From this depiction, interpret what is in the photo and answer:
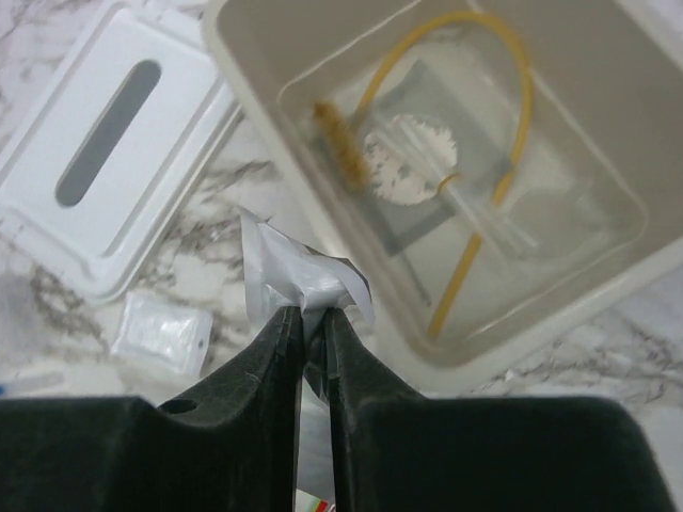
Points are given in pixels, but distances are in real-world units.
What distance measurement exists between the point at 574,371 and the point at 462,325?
0.289 ft

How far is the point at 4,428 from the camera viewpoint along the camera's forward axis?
32 millimetres

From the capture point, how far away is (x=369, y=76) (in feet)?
1.385

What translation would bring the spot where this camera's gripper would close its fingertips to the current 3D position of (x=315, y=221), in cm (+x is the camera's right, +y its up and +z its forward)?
(-0.6, 3.9, 11.0)

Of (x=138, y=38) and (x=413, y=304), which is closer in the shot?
(x=413, y=304)

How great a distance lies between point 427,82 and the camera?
408 millimetres

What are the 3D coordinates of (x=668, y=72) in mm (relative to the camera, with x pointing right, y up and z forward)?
(173, 97, 247)

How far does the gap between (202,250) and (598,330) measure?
0.339m

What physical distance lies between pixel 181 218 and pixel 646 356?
0.405 meters

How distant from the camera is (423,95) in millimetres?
407

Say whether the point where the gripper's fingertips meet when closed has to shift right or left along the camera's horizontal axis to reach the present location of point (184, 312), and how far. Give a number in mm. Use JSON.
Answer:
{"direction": "left", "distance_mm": 135}

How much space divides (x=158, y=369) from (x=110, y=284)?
91 millimetres

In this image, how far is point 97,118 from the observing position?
46.1cm

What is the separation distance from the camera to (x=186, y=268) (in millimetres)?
428

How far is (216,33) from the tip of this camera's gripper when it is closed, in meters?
0.229

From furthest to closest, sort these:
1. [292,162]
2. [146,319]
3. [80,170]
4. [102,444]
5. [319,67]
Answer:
[80,170] → [146,319] → [319,67] → [292,162] → [102,444]

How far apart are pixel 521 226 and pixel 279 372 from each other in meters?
0.325

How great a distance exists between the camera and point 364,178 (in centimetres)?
40.4

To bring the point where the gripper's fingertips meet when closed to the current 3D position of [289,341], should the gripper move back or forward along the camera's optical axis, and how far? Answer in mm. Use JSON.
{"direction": "back", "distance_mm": 35}

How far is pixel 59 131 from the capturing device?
468 mm

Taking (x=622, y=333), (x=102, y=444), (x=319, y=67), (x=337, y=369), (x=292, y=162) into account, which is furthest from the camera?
(x=319, y=67)

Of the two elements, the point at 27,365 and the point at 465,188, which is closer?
the point at 465,188

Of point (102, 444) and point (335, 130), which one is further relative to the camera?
point (335, 130)

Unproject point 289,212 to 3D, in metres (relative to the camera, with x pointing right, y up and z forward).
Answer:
(-0.047, 0.039, 0.418)

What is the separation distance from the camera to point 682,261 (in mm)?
219

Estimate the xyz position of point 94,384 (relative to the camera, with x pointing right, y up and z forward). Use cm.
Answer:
(-23.1, -12.0, 42.4)

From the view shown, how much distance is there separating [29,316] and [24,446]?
511 mm
